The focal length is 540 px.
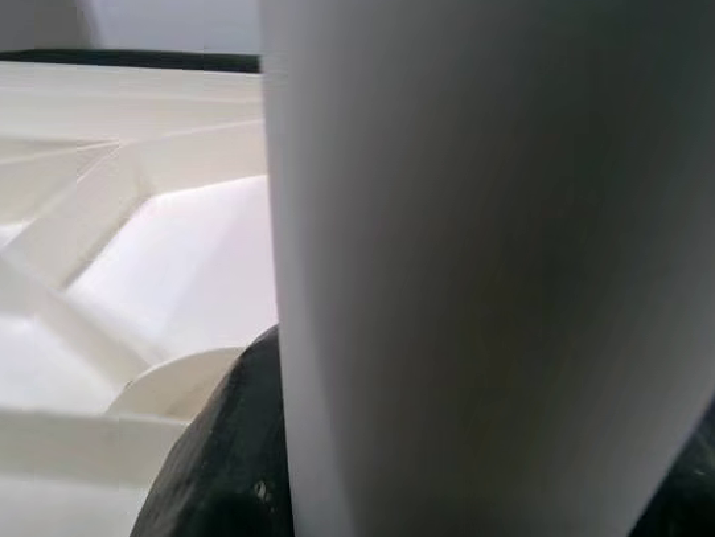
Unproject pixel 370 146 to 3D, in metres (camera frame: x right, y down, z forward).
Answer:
(0.001, -0.010, 0.046)

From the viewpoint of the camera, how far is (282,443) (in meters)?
0.060

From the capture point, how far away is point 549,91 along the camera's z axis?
0.133 feet

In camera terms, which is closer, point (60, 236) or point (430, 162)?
point (430, 162)

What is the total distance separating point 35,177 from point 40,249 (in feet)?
0.158

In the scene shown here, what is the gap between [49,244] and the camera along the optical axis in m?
0.253

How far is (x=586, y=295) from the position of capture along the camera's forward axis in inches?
1.88

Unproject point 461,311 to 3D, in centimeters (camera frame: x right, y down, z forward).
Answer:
(1.0, 0.4, 4.9)

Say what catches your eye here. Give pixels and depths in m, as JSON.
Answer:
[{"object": "leg", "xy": [505, 282], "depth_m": 0.047}]

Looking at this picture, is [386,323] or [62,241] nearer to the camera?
[386,323]

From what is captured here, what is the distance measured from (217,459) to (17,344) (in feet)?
0.557

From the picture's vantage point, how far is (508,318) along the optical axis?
0.160ft

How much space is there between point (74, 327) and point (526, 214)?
0.639ft

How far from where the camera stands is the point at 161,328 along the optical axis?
0.680 ft

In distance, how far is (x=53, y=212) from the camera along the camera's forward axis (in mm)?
271

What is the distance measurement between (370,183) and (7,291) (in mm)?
210

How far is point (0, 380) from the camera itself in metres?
0.178
